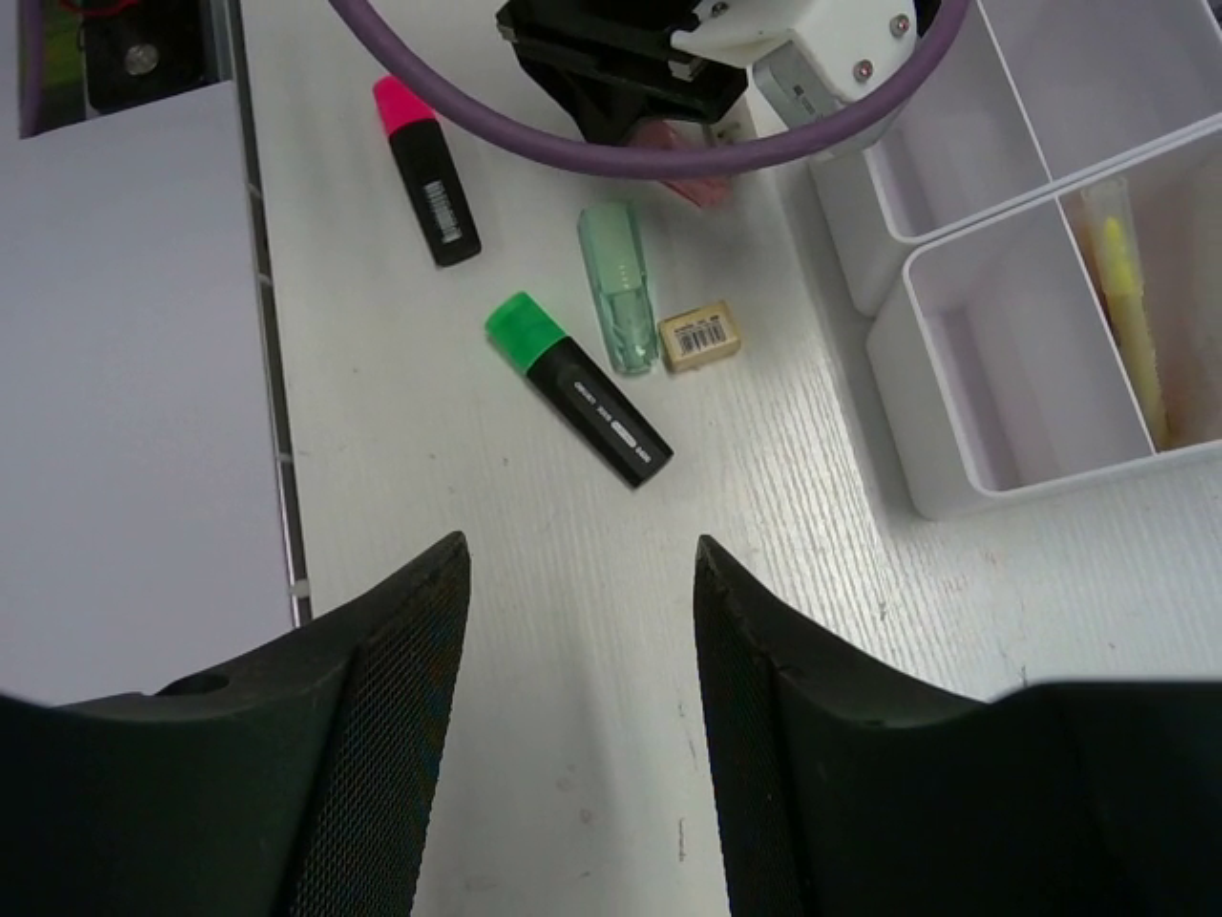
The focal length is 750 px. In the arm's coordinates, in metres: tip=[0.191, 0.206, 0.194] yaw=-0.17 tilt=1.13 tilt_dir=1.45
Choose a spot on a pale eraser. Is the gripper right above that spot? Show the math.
Pale eraser: at (701, 335)
Where the gripper would land: (638, 606)
Gap right in the picture ≈ 0.030 m
Gap up in the picture ≈ 0.118 m
Picture right, in the arm's axes = (cos(yaw), sin(yaw)) = (cos(-0.17), sin(-0.17)) = (0.986, -0.169)
Picture up, in the arm's axes = (-sin(yaw), cos(yaw)) = (0.169, 0.986)
Move = gap right * picture right + gap up * picture up = 0.030 * (0.986, -0.169) + 0.118 * (0.169, 0.986) = (0.050, 0.111) m
New position = tip + move = (0.191, 0.206) + (0.050, 0.111) = (0.241, 0.317) m
Distance to move = sqrt(0.050^2 + 0.111^2) = 0.122 m
Lined up (within 0.02 m)? 0.122 >= 0.02, so no
